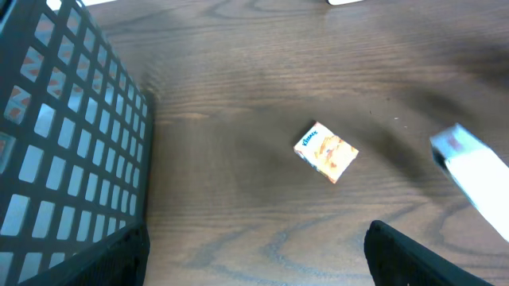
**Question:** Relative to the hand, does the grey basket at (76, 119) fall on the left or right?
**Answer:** Left

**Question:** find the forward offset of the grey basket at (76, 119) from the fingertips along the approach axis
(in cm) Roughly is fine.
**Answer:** 15 cm

